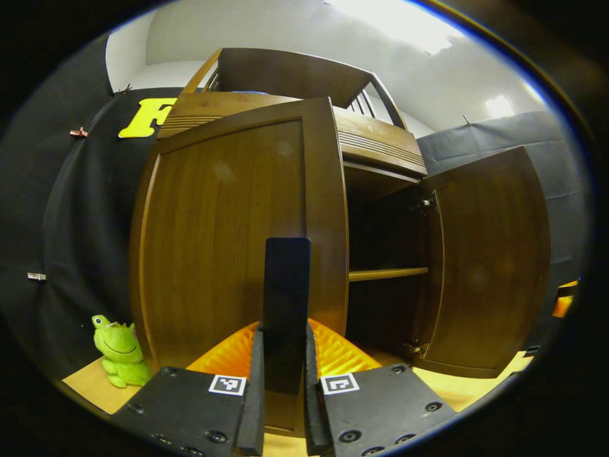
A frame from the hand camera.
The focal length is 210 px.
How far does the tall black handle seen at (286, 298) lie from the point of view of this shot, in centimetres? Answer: About 12.3cm.
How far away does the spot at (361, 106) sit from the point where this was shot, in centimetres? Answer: About 69.9cm from the camera.
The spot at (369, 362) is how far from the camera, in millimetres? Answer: Roughly 76mm.
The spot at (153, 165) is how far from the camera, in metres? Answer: 0.218m from the camera.
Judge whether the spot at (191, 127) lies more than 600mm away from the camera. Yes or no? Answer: No
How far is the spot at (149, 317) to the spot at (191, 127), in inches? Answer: About 13.6in, straight-line.
